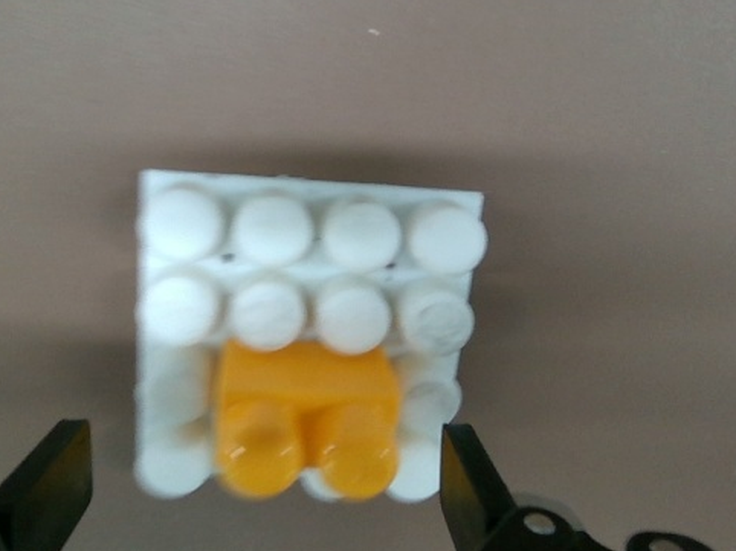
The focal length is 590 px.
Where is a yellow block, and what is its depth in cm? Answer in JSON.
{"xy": [304, 418], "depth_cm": 19.9}
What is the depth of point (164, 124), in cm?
21.7
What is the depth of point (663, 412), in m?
0.262
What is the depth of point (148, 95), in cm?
21.4
